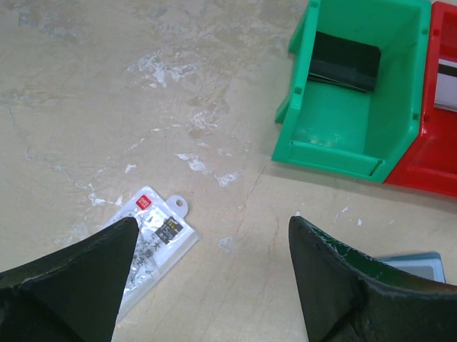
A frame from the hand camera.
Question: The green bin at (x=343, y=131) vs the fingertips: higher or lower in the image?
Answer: higher

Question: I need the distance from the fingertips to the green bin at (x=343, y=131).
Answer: 10.0 inches

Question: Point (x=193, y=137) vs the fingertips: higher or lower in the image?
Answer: higher

